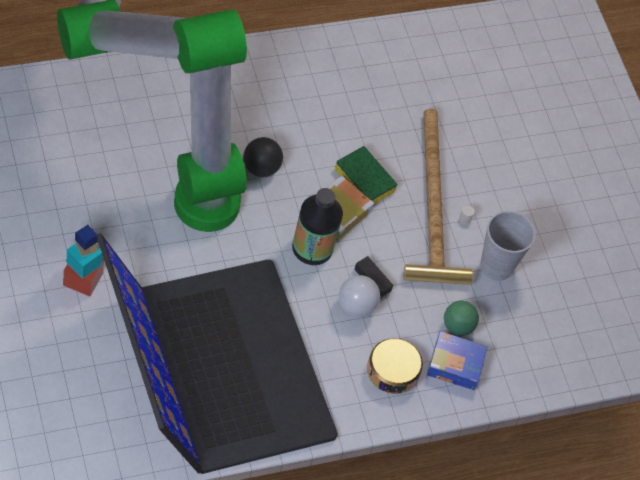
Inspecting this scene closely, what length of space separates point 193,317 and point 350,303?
0.25 meters

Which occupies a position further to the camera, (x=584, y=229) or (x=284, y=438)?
(x=584, y=229)

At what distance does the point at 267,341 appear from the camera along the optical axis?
9.565ft

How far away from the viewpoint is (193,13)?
14.051ft

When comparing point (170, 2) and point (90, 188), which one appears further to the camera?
point (170, 2)

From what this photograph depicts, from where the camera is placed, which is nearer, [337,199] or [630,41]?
[337,199]

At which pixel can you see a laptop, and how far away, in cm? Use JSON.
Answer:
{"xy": [223, 363], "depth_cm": 288.4}

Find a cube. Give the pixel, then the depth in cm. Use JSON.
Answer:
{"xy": [83, 262], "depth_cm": 285.8}

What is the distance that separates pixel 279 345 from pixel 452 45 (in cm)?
70.9

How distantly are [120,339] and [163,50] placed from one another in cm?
45.6

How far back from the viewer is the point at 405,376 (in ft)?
9.48

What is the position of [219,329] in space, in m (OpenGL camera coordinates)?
(-0.158, -0.141, -2.914)

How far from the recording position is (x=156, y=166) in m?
3.08

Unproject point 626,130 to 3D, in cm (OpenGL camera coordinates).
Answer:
(53.9, 19.3, -325.3)

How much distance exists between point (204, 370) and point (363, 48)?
718 mm

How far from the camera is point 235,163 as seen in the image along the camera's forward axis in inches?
115.82

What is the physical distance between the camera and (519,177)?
3.17m

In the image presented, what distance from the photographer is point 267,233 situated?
3.04 meters

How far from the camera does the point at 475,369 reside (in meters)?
2.92
